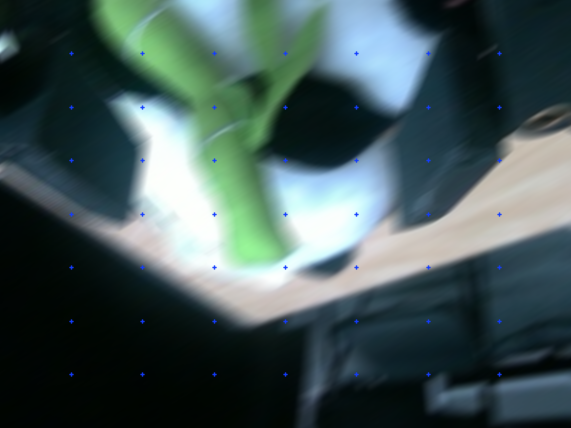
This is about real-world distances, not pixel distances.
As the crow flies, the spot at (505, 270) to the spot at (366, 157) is 5 feet.
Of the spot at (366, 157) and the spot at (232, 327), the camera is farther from the spot at (232, 327).
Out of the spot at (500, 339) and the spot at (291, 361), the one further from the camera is the spot at (500, 339).
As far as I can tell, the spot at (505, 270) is 5 feet from the camera.
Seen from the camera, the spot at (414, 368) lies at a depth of 4 feet.
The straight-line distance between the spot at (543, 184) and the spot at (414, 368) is 3 feet.
